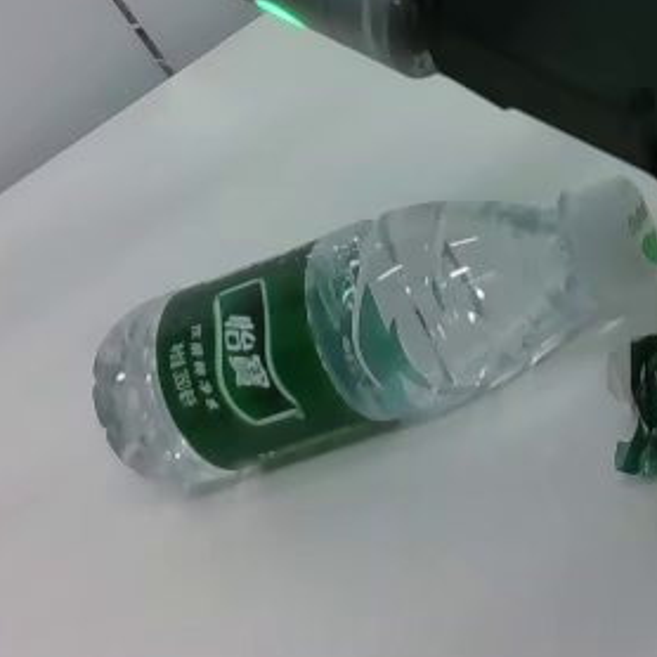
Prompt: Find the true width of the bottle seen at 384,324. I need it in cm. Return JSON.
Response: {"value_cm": 6.0}

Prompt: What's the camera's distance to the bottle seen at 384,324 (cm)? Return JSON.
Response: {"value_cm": 41.0}

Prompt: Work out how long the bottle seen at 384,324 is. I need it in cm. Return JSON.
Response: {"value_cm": 18.0}

